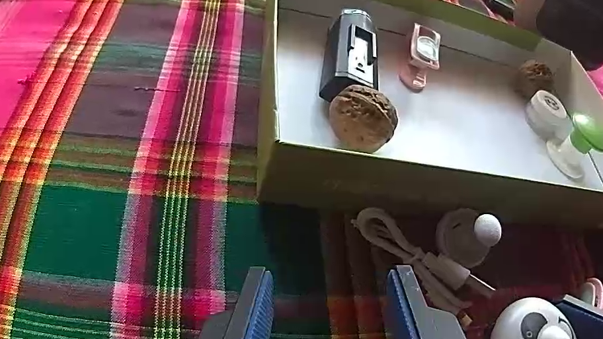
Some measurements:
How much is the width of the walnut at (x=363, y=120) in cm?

I'd say 3cm.

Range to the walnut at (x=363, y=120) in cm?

The depth is 17cm.

